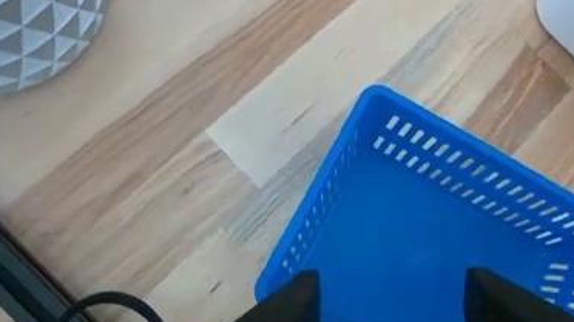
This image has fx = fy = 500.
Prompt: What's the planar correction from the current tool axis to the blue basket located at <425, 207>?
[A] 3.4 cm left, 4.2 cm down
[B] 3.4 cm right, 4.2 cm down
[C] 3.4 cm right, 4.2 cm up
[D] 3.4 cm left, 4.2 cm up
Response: [B]

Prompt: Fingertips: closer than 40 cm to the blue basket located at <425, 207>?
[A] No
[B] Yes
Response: [B]

